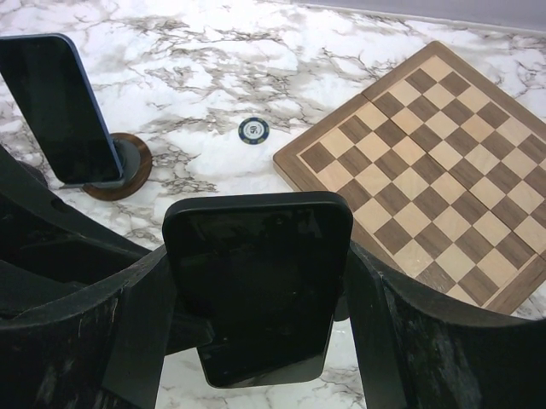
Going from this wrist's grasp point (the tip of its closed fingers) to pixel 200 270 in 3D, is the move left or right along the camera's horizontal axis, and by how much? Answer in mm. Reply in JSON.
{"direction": "left", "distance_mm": 24}

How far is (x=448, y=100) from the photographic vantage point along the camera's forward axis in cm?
41.7

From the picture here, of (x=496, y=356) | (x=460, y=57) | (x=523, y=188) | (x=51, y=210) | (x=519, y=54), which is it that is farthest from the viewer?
(x=519, y=54)

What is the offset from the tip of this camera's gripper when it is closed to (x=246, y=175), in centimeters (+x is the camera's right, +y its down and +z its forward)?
(-2.9, -5.8, 26.6)

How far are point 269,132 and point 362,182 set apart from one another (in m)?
0.138

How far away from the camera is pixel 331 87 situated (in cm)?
45.8

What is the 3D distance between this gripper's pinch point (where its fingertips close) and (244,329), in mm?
43

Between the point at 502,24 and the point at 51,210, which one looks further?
the point at 502,24

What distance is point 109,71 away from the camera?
477 mm

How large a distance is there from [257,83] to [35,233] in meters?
0.381

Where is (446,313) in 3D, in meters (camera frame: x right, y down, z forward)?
(0.036, 0.023, 0.070)

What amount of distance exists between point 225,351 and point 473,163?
35.5 cm

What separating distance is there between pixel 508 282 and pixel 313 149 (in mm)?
249

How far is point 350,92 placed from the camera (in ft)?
1.492

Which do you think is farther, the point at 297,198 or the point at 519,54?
the point at 519,54

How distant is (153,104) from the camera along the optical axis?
45.5 centimetres

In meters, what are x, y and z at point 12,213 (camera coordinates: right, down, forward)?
(-0.104, 0.003, 0.131)

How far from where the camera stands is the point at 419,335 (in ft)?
0.225

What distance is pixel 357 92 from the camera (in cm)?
45.4

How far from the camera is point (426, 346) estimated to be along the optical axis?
0.065 m

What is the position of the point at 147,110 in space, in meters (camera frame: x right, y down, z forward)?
(-0.174, -0.130, 0.452)

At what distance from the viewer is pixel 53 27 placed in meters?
0.509

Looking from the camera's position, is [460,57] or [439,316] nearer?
[439,316]

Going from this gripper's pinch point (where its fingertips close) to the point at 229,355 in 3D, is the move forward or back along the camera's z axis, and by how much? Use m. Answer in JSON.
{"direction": "forward", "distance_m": 0.028}

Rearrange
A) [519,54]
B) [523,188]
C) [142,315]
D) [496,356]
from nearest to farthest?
[496,356]
[142,315]
[523,188]
[519,54]

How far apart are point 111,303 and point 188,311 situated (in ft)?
0.225

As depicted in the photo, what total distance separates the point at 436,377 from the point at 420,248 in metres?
0.315
